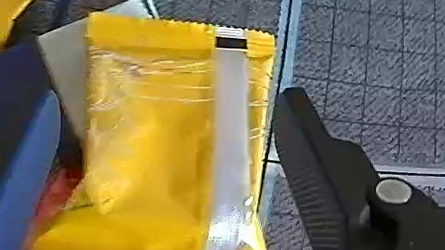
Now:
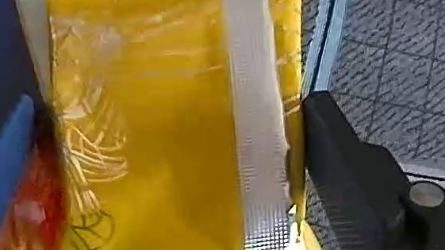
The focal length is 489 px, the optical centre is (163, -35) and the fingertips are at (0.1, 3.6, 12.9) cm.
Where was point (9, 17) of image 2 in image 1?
[40, 74]
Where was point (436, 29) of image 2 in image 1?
[366, 63]
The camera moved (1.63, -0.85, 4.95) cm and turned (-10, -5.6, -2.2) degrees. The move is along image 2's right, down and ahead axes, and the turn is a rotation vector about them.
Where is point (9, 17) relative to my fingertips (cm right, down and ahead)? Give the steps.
In image 1: (40, 74)
Lens distortion: small
With the camera's turn undone = (40, 74) rotated by (10, 5.6, 2.2) degrees = (90, -18)
Parallax in x = 90 - 9 = 81 px
Pixels from centre = 90 - 163 = -73 px
Depth = (focal length · move right - pixels from centre · move ahead) / parallax = (489 · 1.63 - (-73) · 4.95) / 81 = (797.07 - (-361.35)) / 81 = 1158.42 / 81 = 14.3 cm
Right of the camera ≈ -4.7 cm
Down from the camera ≈ 1.6 cm
Offset = (right, down, depth) - fingertips = (-4.7, 1.6, 14.3) - (0.1, 3.6, 12.9) = (-4.8, -2.0, 1.4) cm
Between the fingers? no
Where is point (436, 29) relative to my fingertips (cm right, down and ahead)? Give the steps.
In image 1: (366, 63)
Lens distortion: large, but it mostly cancels out here
With the camera's turn undone = (366, 63) rotated by (10, 5.6, 2.2) degrees = (417, -12)
Parallax in y = -12 - 29 = -41 px
Pixels from centre = -12 - (-35) = 23 px
Depth = (focal length · move down - pixels from centre · move ahead) / parallax = (489 · (-0.85) - 23 · 4.95) / (-41) = (-415.65 - 113.85) / (-41) = -529.5 / (-41) = 12.9 cm
Right of the camera ≈ 8.2 cm
Down from the camera ≈ 1.9 cm
Offset = (right, down, depth) - fingertips = (8.2, 1.9, 12.9) - (0.1, 3.6, 12.9) = (8.1, -1.7, 0.0) cm
Between the fingers? no
